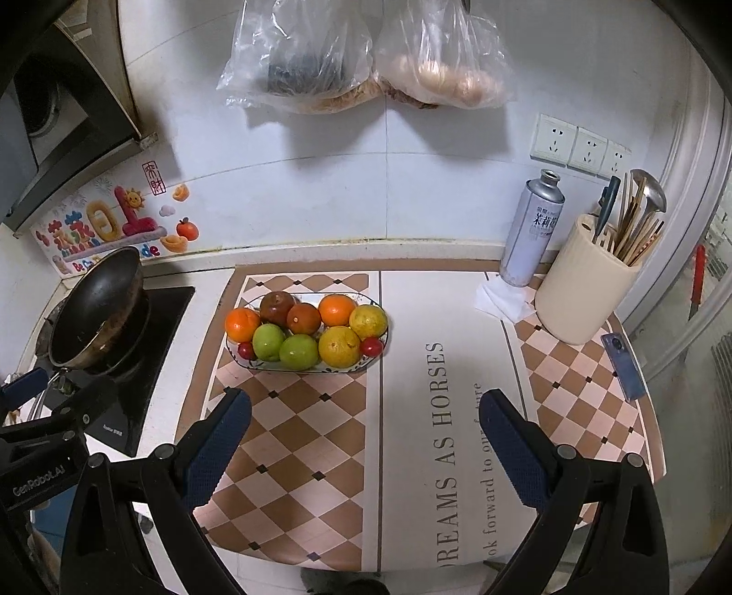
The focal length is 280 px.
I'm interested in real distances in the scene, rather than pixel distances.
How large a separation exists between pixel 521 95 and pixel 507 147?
0.108 m

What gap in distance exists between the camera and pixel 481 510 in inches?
11.37

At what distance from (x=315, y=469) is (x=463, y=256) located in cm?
50.6

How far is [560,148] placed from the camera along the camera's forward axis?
1.199 ft

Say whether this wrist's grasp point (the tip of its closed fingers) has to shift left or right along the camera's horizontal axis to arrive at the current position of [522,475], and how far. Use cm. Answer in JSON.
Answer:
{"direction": "right", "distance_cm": 5.0}

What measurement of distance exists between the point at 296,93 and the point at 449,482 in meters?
0.537

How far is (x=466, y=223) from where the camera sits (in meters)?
0.535

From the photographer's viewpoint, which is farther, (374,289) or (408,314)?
(374,289)

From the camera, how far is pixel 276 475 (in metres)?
0.336

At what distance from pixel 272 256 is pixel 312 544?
55.2 cm

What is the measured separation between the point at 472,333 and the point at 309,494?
14.64 inches

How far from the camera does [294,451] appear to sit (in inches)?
14.14

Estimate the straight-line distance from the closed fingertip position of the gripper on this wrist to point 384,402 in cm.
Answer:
29.5

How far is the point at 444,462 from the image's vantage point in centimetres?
34.1

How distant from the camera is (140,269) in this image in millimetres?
422

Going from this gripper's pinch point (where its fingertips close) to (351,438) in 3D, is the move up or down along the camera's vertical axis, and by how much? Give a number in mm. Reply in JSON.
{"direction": "down", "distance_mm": 144}

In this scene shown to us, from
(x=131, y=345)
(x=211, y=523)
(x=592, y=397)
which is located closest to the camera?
(x=211, y=523)

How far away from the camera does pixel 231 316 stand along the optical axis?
0.439 metres

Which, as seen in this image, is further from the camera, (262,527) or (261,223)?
(261,223)

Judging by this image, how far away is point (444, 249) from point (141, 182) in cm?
69.1

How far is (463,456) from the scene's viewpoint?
1.128ft

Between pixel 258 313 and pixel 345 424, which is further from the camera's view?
pixel 258 313

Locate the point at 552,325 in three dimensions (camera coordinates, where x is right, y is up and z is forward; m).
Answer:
(0.353, -0.027, 0.445)

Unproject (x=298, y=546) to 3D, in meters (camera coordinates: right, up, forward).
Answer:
(-0.087, -0.311, 0.269)

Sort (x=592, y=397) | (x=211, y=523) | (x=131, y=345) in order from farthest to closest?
(x=131, y=345) > (x=592, y=397) > (x=211, y=523)

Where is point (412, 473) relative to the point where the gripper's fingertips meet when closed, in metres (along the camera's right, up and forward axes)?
(0.064, -0.183, 0.206)

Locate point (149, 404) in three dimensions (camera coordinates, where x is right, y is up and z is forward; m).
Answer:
(-0.406, -0.176, 0.397)
